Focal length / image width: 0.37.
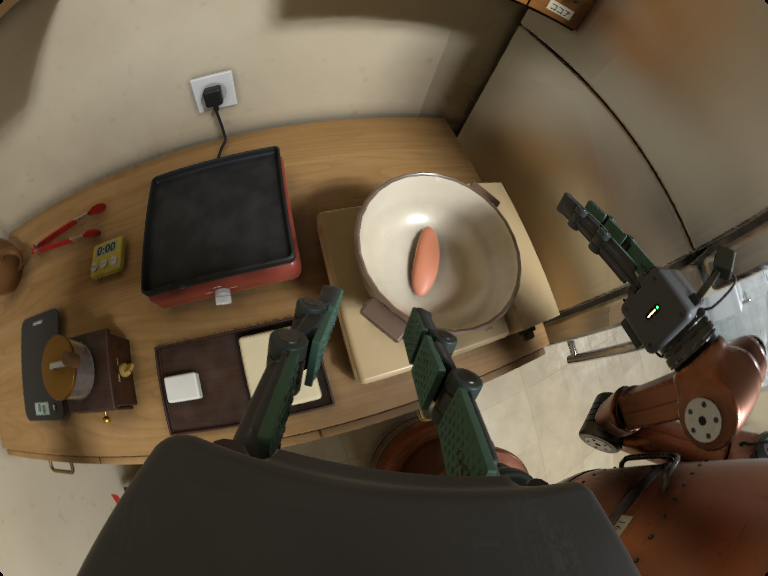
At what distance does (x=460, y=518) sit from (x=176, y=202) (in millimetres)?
514

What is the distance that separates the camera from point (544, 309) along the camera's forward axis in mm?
408

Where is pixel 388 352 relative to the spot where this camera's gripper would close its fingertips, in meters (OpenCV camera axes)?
(0.012, 0.061, 0.203)

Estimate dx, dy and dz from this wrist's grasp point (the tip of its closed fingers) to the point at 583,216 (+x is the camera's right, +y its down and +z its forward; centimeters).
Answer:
(22.3, -10.2, 8.6)

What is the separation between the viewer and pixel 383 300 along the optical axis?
0.923 ft

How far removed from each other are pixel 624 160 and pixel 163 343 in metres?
0.782

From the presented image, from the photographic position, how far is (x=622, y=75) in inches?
9.48

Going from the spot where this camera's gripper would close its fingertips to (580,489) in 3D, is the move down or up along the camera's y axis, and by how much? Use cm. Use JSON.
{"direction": "down", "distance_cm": 2.1}

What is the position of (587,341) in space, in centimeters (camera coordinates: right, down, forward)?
(124.3, 32.7, 143.2)

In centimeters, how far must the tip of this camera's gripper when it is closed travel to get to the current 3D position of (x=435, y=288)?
22.1

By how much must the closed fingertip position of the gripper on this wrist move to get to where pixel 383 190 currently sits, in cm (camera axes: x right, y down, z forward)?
(0.5, -14.0, 16.2)

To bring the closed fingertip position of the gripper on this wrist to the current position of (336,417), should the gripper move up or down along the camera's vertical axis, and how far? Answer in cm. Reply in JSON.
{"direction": "down", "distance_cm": 16.4}

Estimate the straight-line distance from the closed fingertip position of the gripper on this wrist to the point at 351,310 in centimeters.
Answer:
21.4

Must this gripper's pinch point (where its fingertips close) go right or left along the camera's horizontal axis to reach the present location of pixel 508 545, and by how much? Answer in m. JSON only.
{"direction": "right", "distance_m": 0.026}

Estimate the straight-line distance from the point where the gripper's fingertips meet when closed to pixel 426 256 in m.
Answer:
0.218

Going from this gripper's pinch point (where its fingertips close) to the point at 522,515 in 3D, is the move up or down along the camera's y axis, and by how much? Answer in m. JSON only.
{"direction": "down", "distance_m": 0.017}

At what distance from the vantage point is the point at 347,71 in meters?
0.468

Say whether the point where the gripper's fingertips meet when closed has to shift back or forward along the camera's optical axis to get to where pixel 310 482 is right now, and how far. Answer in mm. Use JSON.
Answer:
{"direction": "back", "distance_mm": 132}

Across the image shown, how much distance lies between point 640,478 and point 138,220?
95.2 centimetres

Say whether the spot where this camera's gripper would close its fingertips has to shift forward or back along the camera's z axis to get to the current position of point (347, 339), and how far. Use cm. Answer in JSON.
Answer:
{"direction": "forward", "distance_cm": 20.5}
